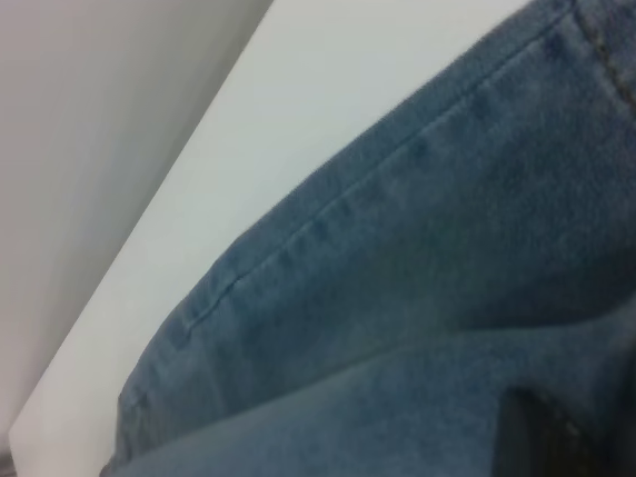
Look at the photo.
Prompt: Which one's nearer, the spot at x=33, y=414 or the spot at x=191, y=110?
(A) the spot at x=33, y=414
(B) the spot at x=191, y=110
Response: B

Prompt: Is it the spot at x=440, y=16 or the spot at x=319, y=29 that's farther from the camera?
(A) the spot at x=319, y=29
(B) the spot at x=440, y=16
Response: A

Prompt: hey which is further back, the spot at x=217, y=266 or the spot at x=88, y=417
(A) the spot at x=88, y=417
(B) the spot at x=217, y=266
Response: A

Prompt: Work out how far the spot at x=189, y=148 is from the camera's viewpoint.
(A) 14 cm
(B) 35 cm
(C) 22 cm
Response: B

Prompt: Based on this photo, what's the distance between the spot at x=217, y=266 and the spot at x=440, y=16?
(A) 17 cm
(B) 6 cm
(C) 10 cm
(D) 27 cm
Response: A

